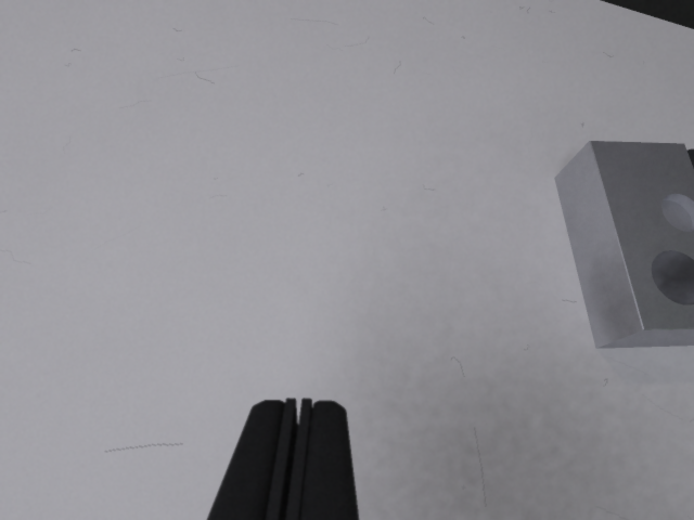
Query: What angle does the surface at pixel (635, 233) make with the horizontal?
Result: 0 deg
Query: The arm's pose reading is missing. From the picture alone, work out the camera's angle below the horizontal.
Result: 66 deg
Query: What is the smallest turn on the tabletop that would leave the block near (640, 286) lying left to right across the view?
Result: 87 deg
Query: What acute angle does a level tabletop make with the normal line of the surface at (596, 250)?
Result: 0 deg
